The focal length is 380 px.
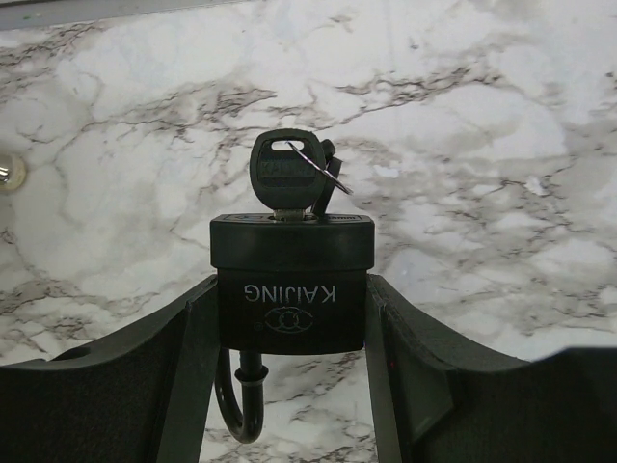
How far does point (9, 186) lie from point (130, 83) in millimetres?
107

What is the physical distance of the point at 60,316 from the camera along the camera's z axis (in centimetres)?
24.1

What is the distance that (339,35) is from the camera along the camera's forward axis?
249mm

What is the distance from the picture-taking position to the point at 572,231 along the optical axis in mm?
215

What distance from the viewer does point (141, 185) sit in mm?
248

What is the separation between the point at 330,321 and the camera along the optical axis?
130 mm

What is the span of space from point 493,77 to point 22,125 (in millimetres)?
320

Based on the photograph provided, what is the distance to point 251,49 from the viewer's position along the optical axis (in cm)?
25.5

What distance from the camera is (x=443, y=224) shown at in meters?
0.22

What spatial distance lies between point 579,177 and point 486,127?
2.38 inches

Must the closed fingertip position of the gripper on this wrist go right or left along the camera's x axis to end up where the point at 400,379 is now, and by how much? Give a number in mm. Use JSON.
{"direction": "right", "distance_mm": 28}

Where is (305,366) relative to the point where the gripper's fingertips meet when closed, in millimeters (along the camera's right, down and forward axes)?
(3, 57, 71)

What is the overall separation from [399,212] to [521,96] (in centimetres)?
10.4

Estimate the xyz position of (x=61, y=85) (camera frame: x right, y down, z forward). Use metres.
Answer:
(-0.179, -0.108, 0.267)

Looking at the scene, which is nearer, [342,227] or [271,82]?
[342,227]

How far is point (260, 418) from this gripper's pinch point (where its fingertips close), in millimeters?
56

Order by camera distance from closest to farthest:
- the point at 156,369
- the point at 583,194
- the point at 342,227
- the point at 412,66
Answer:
the point at 156,369
the point at 342,227
the point at 583,194
the point at 412,66

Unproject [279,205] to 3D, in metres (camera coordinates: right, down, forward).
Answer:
(-0.011, -0.011, 0.131)

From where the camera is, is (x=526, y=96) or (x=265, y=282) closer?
(x=265, y=282)

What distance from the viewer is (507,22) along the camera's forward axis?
238 mm

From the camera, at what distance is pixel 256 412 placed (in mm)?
148

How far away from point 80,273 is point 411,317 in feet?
0.75

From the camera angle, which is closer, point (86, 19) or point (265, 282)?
point (265, 282)

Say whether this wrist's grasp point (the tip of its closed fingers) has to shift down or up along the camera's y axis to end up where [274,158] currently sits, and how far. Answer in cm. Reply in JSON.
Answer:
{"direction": "up", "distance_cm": 4.5}

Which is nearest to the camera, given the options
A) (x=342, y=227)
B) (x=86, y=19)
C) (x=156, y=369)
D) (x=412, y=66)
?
(x=156, y=369)

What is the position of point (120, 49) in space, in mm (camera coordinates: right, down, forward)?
(-136, -133, 266)

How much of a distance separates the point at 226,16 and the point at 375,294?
235mm
